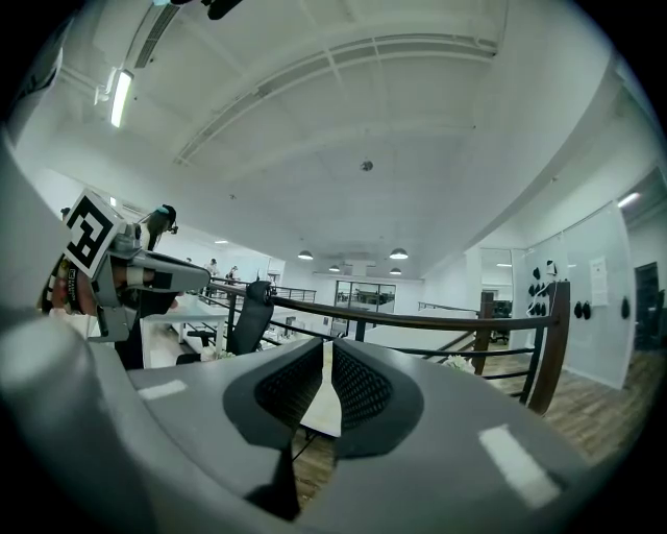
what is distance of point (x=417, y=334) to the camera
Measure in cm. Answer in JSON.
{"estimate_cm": 211.4}
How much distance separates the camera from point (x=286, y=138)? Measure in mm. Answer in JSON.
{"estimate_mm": 2387}
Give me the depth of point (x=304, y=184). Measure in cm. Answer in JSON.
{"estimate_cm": 351.7}
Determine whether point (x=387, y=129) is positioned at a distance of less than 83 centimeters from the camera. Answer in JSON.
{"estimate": false}
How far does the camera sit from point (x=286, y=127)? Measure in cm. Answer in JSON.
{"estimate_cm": 217.6}
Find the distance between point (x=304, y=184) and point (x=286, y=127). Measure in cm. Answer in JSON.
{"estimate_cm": 142.4}
